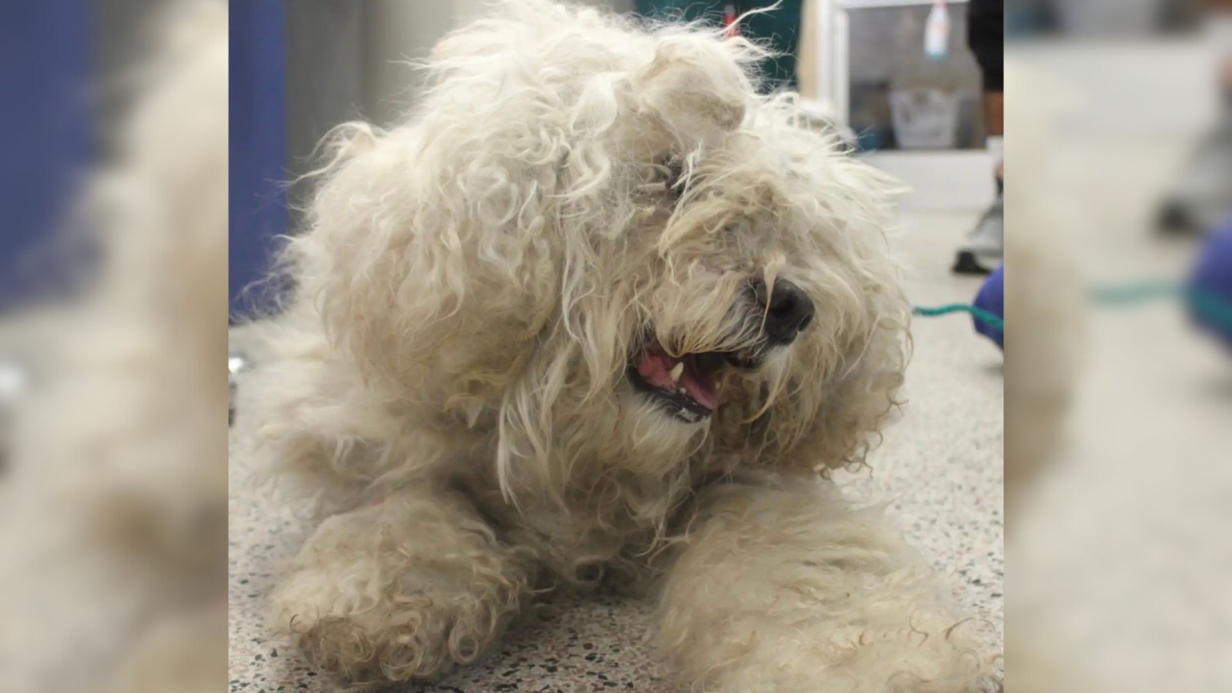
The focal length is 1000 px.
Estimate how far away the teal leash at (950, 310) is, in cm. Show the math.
Opposite edges: (914, 306), (1003, 321)
Actual size: about 11.2 cm
Apparent size = sqrt((1003 - 914)^2 + (321 - 306)^2) = 90 px
Distance from the camera = focal length * actual size / apparent size = 1000 * 11.2 / 90 = 124.4 cm
